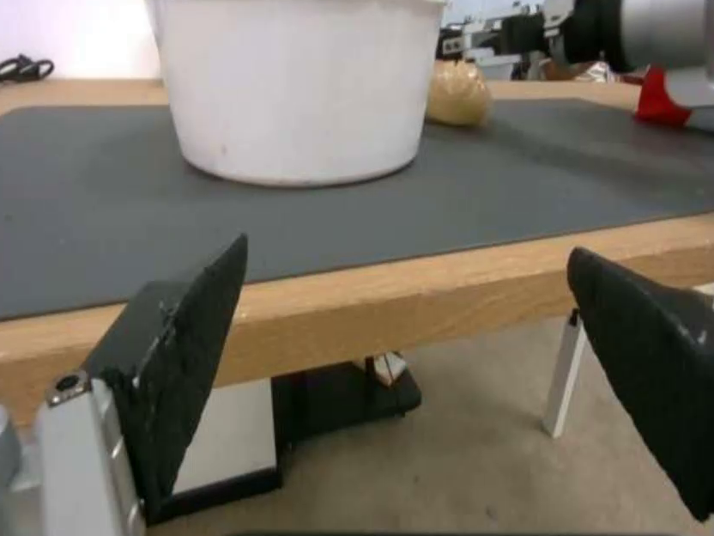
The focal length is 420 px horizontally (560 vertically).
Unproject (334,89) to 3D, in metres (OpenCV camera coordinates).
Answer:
(-0.013, -0.082, 0.255)

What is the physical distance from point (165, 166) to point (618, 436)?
1.380m

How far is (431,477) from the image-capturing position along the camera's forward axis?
3.663ft

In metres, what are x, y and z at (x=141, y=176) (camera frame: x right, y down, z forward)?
(-0.150, -0.048, 0.296)

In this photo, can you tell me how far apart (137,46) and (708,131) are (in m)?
0.832

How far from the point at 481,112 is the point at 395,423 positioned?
93.9 cm

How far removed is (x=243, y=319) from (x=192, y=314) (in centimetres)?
7.3

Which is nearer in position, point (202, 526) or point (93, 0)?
point (93, 0)

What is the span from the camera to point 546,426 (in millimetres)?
1257

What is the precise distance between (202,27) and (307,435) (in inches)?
41.46

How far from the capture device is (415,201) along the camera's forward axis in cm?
27.3

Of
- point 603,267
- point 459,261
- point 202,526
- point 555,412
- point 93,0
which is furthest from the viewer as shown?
point 555,412

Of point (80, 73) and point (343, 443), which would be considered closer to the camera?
point (80, 73)

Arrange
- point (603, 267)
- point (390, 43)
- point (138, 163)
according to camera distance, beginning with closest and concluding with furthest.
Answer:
point (603, 267) → point (390, 43) → point (138, 163)

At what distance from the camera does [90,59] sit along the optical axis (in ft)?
2.223

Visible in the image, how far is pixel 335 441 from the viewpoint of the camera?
3.949 ft

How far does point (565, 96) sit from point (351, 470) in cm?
85.4

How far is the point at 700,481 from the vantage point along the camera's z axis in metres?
0.079

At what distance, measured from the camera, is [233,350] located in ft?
0.564

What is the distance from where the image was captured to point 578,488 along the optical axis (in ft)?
3.589

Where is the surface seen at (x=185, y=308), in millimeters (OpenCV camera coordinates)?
(-38, 7, 95)

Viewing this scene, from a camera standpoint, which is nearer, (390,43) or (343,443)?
(390,43)

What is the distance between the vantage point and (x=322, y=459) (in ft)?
3.802
